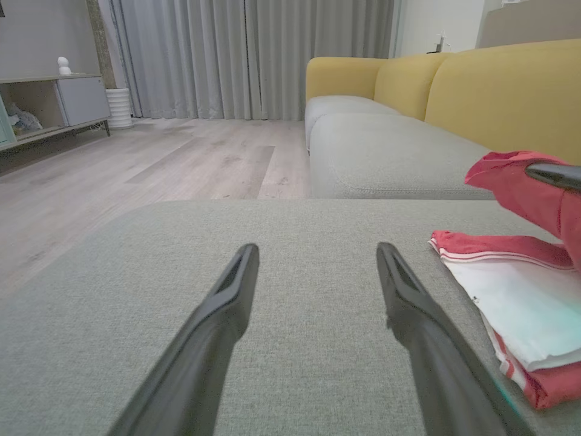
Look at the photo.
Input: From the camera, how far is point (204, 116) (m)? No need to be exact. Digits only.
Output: 3.6
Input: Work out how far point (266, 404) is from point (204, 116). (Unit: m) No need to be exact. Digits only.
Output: 3.8
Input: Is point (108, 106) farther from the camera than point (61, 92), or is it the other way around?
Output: point (108, 106)
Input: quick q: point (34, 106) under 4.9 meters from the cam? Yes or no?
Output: Yes
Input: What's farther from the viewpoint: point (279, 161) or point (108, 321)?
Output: point (279, 161)
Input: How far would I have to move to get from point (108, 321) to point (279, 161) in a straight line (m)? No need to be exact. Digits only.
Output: 1.8
